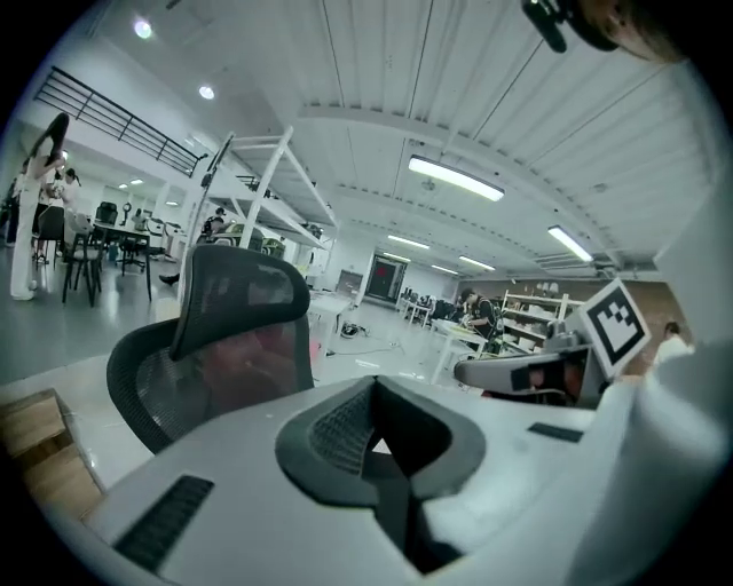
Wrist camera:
greater camera distance (pixel x=362, y=136, pixel x=523, y=231):
pixel x=523, y=231
more remote of pixel x=458, y=256 and pixel x=391, y=179:
pixel x=458, y=256
estimated 3D distance, pixel x=458, y=256 to pixel x=263, y=216:
14.9 feet
pixel x=371, y=197 camera range:
10.8 feet
depth reading for pixel x=263, y=216:
4.3 feet
pixel x=241, y=275 range from camera:
1.0 feet
